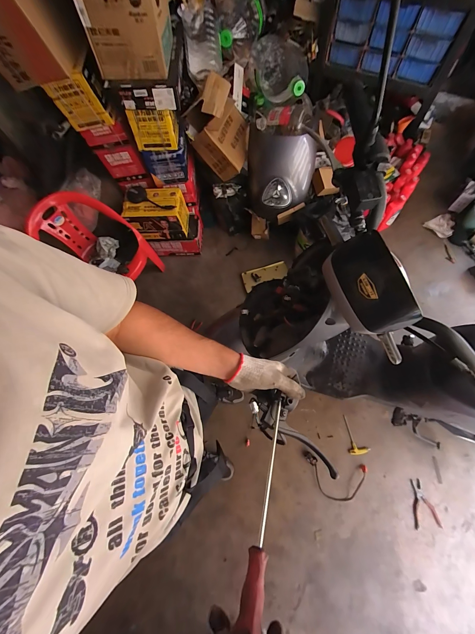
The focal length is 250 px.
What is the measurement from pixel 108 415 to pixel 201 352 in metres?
0.221

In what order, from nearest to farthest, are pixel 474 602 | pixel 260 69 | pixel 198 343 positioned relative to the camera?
1. pixel 198 343
2. pixel 474 602
3. pixel 260 69

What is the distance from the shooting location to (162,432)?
1.108ft

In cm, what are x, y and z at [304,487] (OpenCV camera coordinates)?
(33.9, 86.3, 126.7)

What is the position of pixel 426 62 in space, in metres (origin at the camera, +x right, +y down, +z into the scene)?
(1.111, -1.496, 1.465)

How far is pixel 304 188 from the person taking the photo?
1.610m

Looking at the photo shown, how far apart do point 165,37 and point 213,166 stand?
543 millimetres

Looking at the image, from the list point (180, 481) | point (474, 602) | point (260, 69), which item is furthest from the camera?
point (260, 69)

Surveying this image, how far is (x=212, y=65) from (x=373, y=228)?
1316mm

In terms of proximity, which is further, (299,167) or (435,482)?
(299,167)

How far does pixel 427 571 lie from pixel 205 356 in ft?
5.288

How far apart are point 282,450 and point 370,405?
0.533 metres

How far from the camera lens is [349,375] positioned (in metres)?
1.135

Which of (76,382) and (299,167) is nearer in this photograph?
(76,382)

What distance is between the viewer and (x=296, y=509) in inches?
49.19

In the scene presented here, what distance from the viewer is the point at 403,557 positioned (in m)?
1.169

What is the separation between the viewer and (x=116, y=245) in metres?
1.410

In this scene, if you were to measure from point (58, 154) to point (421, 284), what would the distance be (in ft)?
7.847

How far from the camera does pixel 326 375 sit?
44.92 inches

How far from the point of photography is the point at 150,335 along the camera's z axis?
1.341 ft

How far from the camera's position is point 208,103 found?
48.42 inches

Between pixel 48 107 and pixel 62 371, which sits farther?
pixel 48 107

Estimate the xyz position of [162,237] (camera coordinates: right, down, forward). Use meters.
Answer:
(-0.472, -0.501, 1.575)
